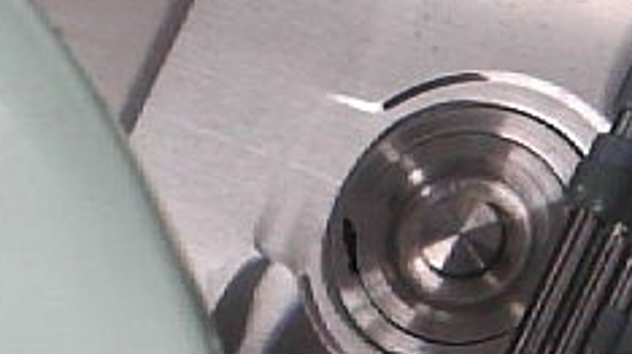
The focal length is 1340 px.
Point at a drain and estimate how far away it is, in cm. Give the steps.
Pixel: (444, 222)
Endpoints: (386, 352), (497, 105)
Size in the image = √((497 - 386)² + (352 - 105)²) = 271 px
True size ≈ 10.5 cm
Distance from the camera = focal length · true size / size in the image = 1340 · 10.5 / 271 = 51.9 cm
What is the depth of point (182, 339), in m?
0.132
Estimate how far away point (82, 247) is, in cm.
14.0
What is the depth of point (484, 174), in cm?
51.4
